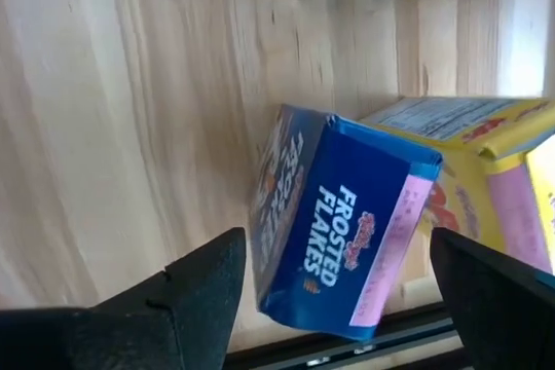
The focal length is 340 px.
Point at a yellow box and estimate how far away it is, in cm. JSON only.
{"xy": [512, 185], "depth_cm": 11.1}
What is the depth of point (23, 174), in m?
0.19
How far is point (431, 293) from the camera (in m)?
0.27
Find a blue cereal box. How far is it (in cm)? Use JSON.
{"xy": [332, 247], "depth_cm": 9.9}
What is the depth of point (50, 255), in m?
0.20
